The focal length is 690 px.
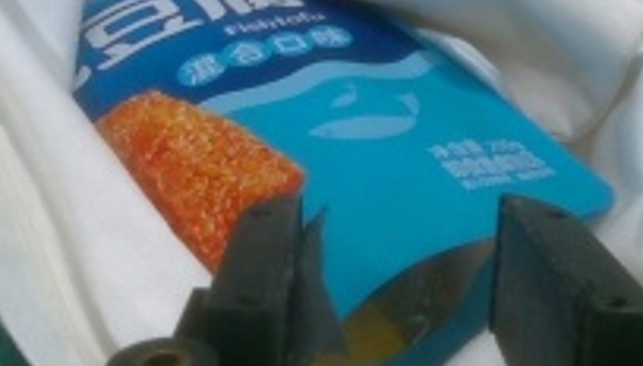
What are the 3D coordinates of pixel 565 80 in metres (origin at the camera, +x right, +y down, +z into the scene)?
(0.076, -0.032, 0.213)

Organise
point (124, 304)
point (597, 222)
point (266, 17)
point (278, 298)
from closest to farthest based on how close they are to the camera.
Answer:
point (278, 298) → point (124, 304) → point (597, 222) → point (266, 17)

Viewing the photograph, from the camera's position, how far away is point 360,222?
0.16 meters

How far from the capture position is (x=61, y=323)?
147 mm

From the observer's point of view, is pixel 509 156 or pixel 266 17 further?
pixel 266 17

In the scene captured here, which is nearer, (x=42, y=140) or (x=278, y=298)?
(x=278, y=298)

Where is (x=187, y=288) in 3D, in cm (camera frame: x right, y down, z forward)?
(-2.9, 2.3, 14.8)

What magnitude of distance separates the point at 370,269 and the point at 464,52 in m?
0.10

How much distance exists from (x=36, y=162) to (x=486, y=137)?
0.396 ft

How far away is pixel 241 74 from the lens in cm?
20.8

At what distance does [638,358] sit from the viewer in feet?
0.23

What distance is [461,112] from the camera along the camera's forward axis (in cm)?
20.6

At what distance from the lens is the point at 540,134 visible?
20.4 cm

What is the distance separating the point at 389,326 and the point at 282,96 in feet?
0.24

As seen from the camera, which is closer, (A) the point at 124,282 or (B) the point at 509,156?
(A) the point at 124,282

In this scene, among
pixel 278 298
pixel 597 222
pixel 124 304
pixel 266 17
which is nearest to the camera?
pixel 278 298

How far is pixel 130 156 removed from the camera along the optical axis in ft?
0.64

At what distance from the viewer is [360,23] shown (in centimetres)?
24.2

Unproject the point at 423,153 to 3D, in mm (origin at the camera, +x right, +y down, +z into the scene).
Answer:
(28, -8, 184)

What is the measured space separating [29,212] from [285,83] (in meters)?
0.08

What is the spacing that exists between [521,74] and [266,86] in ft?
0.27

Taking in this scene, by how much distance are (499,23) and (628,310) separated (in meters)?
0.16

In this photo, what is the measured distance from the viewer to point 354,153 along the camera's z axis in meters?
0.18
